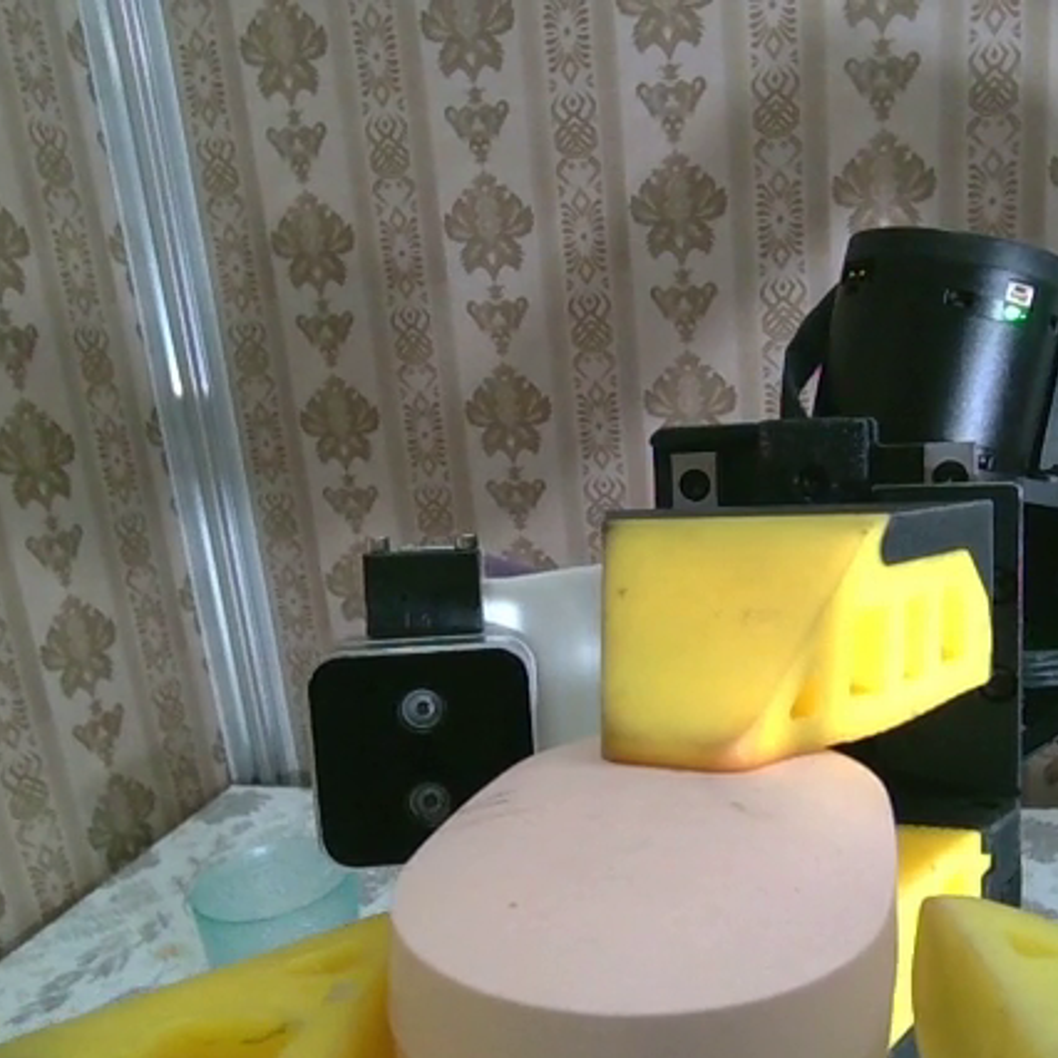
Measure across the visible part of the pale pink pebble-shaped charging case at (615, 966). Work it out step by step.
Actual size ≈ 3.6 cm
Edges: (391, 966), (895, 966)
Size in the image = 895 - 391 = 504 px
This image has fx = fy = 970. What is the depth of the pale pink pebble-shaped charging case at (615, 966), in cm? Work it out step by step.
Depth = focal length × actual size / size in the image = 970 × 3.6 / 504 = 6.9 cm
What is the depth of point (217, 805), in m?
0.78
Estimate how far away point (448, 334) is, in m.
0.73
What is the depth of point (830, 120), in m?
0.65
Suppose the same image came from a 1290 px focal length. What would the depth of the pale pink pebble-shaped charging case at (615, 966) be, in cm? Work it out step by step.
Depth = focal length × actual size / size in the image = 1290 × 3.6 / 504 = 9.2 cm
